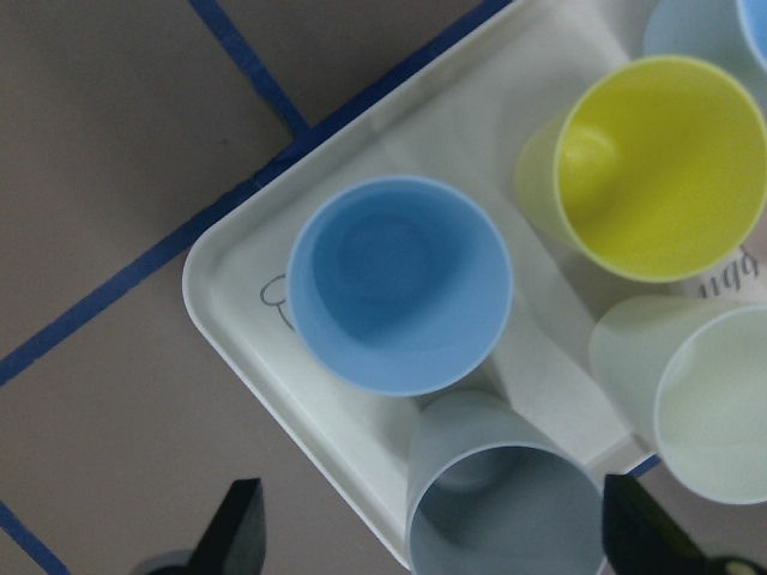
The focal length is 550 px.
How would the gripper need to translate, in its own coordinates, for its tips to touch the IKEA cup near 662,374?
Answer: 8.6 cm to the right, 2.3 cm up and 3.9 cm forward.
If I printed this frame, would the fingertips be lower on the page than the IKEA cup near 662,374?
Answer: Yes.
